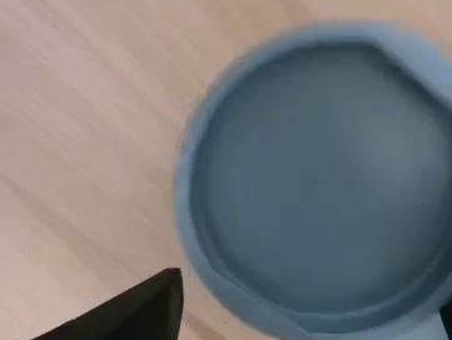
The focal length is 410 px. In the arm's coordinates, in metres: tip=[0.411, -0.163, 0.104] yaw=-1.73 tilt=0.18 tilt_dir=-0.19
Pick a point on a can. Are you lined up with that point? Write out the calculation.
Can: at (337, 191)
Spot straight below the gripper: (316, 283)
Error right in the image ≈ 0.003 m
Error up in the image ≈ 0.027 m
Image right, in the arm's axes = (cos(yaw), sin(yaw)) = (cos(-1.73), sin(-1.73)) = (-0.159, -0.987)
Image up, in the arm's axes = (-sin(yaw), cos(yaw)) = (0.987, -0.159)
Move = error right × image right + error up × image up = 0.003 × (-0.159, -0.987) + 0.027 × (0.987, -0.159) = (0.026, -0.007) m
Target = tip + move = (0.411, -0.163) + (0.026, -0.007) = (0.437, -0.170) m
Distance to move = √(0.026² + (-0.007)²) = 0.027 m
Lined up (within 0.02 m)? 0.027 ≥ 0.02, so no
